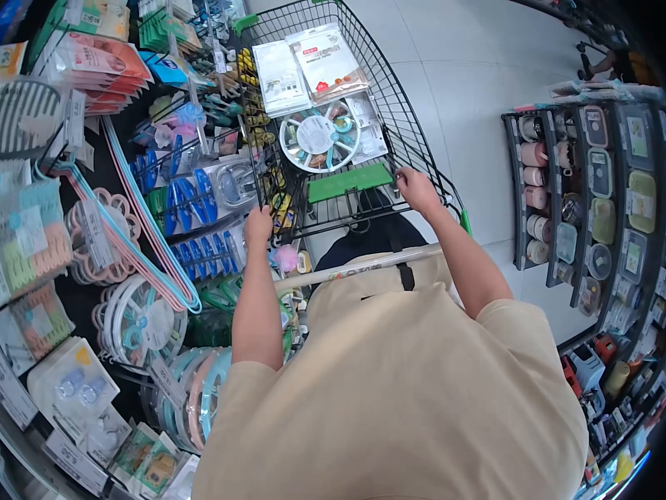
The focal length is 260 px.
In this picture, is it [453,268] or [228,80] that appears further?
[228,80]

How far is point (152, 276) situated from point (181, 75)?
59.4 centimetres

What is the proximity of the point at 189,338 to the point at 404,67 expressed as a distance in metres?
1.786

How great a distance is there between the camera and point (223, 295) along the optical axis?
0.794m

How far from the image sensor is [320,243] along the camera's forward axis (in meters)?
1.519

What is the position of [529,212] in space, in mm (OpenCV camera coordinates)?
(1297, -248, 1299)

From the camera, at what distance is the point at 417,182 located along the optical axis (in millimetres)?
536

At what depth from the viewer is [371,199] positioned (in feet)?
4.436

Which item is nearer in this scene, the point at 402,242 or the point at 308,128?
the point at 402,242

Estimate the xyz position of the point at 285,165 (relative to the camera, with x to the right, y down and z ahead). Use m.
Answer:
(-0.194, -0.351, 1.012)

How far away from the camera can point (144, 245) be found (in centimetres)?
56.6

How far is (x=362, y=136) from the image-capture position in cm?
86.3

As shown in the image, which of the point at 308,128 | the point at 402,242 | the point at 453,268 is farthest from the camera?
the point at 308,128

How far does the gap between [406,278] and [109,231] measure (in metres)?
0.654

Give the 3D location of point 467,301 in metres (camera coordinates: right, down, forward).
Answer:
(0.220, 0.080, 0.367)

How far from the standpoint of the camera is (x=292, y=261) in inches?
47.00

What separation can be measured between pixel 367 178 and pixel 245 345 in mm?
606

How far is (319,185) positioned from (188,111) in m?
0.535

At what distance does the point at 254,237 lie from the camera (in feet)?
1.794

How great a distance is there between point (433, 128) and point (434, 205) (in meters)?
1.050

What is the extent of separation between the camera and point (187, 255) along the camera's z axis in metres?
0.737

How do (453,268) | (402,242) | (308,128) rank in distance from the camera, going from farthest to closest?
1. (308,128)
2. (402,242)
3. (453,268)
